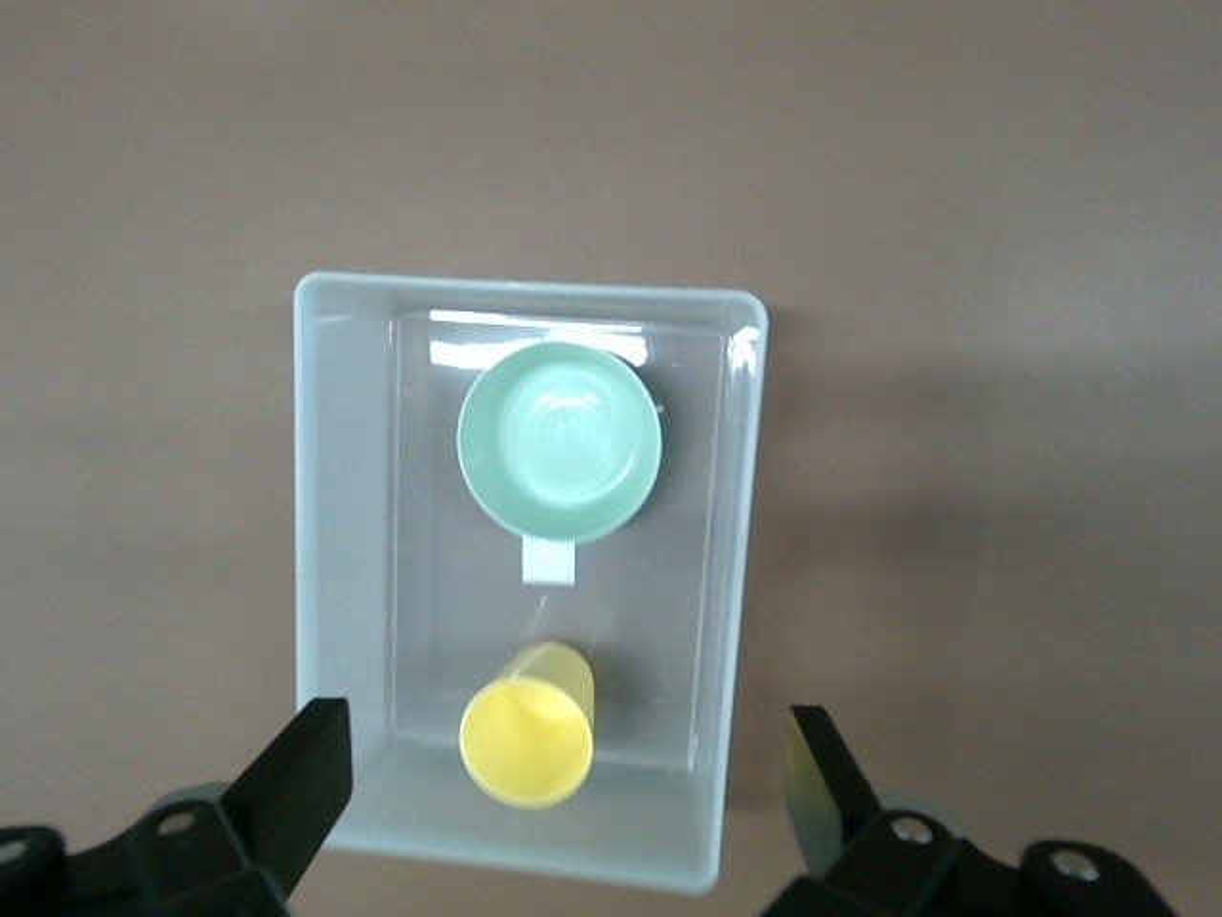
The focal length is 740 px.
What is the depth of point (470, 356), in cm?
47.9
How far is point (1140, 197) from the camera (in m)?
0.42
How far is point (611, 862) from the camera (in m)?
0.41
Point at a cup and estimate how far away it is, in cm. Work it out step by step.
Position in the image: (527, 726)
Opposite edges: (526, 648), (526, 807)
Size in the image = 807 - 648 = 159 px
Actual size ≈ 9.4 cm
Distance = focal length * actual size / size in the image = 740 * 9.4 / 159 = 43.7 cm
